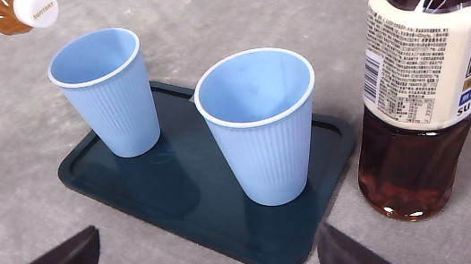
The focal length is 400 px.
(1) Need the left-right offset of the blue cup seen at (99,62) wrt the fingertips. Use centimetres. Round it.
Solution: 10 centimetres left to line up with the blue cup seen at (99,62).
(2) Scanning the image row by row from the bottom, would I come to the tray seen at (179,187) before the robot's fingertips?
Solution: No.
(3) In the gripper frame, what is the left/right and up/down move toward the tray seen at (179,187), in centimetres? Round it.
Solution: The sideways and vertical offset from the gripper's axis to the tray seen at (179,187) is 3 centimetres left and 10 centimetres down.
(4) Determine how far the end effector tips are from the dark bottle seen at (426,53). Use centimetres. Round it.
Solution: Looks like 15 centimetres.
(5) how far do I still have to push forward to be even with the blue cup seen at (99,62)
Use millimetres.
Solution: About 282 millimetres along the axis.
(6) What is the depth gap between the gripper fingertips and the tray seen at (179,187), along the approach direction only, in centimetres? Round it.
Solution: 22 centimetres from the fingertips.
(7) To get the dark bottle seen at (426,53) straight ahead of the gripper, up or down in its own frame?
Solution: For pointing at the dark bottle seen at (426,53), the required vertical shift in the tool frame is up.
